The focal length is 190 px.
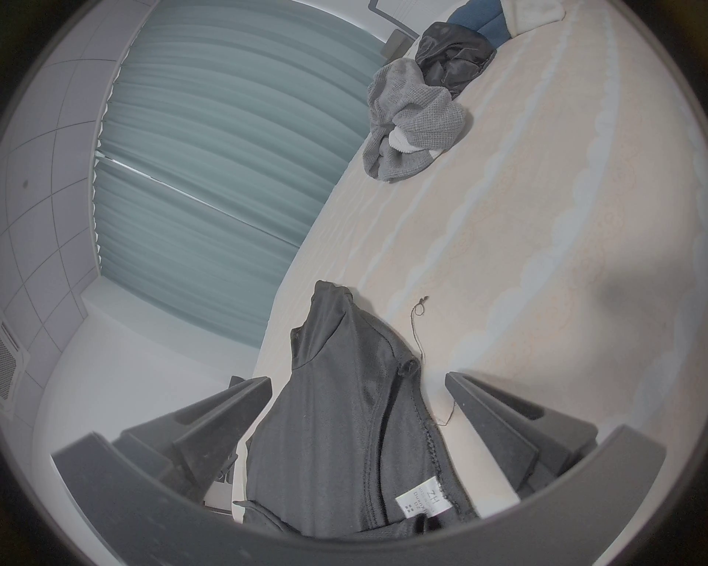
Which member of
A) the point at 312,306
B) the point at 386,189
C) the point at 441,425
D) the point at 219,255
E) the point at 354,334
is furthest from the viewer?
the point at 219,255

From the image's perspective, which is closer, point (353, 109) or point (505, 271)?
point (505, 271)

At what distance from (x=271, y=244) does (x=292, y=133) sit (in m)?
0.879

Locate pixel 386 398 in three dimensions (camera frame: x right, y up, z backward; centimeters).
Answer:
(2.2, -7.9, -11.8)

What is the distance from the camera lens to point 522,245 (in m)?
0.084

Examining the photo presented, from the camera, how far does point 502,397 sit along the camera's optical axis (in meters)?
0.066

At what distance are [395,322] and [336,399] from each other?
0.328 feet

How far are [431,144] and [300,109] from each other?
136.3 cm

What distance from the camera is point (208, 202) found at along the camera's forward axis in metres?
1.226

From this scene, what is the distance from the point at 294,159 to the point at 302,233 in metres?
0.573

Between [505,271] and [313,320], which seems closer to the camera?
[505,271]

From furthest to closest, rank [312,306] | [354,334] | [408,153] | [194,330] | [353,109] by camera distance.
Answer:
[194,330], [353,109], [312,306], [408,153], [354,334]

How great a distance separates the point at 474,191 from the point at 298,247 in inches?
61.89

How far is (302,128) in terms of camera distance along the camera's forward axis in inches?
41.78

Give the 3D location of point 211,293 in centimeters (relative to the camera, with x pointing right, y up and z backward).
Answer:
(-151.7, -11.5, -174.1)

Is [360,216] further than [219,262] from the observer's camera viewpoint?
No

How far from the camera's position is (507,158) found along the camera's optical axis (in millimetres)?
106

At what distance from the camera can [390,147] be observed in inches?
9.92

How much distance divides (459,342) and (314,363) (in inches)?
8.21

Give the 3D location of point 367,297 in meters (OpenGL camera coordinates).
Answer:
(0.015, -0.016, -0.212)

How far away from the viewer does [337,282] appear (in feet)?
1.041

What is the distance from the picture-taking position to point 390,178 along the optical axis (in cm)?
27.5

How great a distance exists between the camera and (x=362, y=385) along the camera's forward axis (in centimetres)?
14.0
